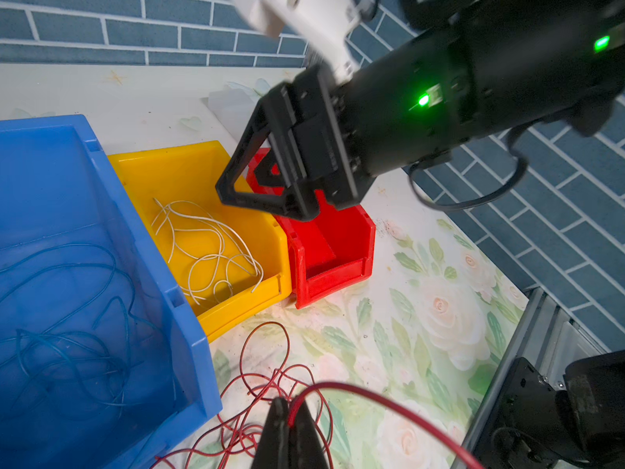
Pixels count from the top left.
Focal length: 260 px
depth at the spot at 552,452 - 29.1 cm
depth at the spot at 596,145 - 44.7 cm
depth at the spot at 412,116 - 12.6 cm
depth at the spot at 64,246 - 23.5 cm
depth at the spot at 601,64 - 10.2 cm
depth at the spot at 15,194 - 19.2 cm
